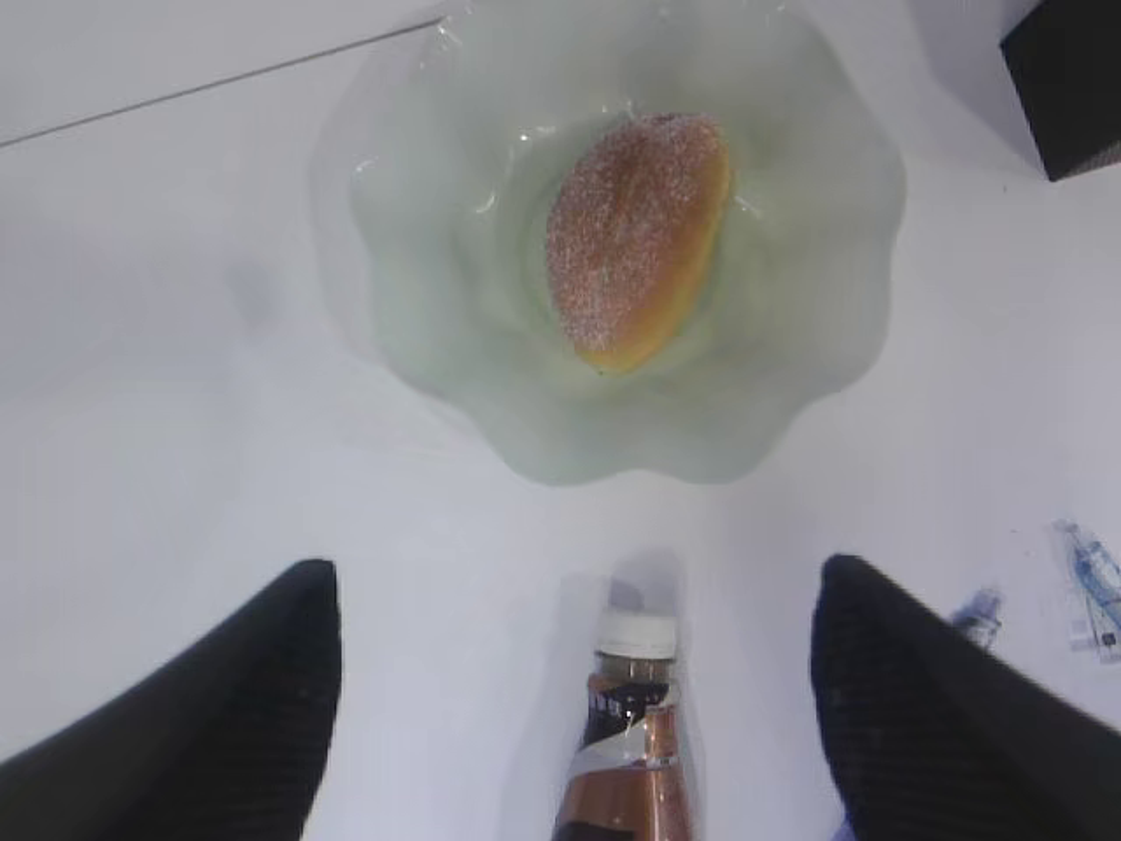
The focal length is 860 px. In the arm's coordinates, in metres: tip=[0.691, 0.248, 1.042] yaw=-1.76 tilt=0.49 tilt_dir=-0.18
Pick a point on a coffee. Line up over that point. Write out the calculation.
Coffee: at (634, 738)
Where the gripper would land: (570, 533)
Error right in the image: about 0.025 m
Error up in the image: about -0.075 m
Image right, in the arm's axes = (cos(yaw), sin(yaw)) = (cos(-1.76), sin(-1.76)) = (-0.188, -0.982)
Image up, in the arm's axes = (-sin(yaw), cos(yaw)) = (0.982, -0.188)
Move = error right * image right + error up * image up = 0.025 * (-0.188, -0.982) + (-0.075) * (0.982, -0.188) = (-0.078, -0.010) m
New position = tip + move = (0.691, 0.248) + (-0.078, -0.010) = (0.613, 0.238) m
Distance to move = sqrt((-0.078)^2 + (-0.010)^2) = 0.079 m
Lined up already (within 0.02 m)? 0.079 >= 0.02, so no
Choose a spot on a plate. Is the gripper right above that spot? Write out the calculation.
Plate: at (440, 335)
Where the gripper would land: (570, 533)
Error right in the image: about -0.054 m
Error up in the image: about 0.082 m
Image right, in the arm's axes = (cos(yaw), sin(yaw)) = (cos(-1.76), sin(-1.76)) = (-0.188, -0.982)
Image up, in the arm's axes = (-sin(yaw), cos(yaw)) = (0.982, -0.188)
Move = error right * image right + error up * image up = -0.054 * (-0.188, -0.982) + 0.082 * (0.982, -0.188) = (0.091, 0.038) m
New position = tip + move = (0.691, 0.248) + (0.091, 0.038) = (0.782, 0.286) m
Distance to move = sqrt(0.091^2 + 0.038^2) = 0.099 m
Lined up (within 0.02 m)? 0.099 >= 0.02, so no
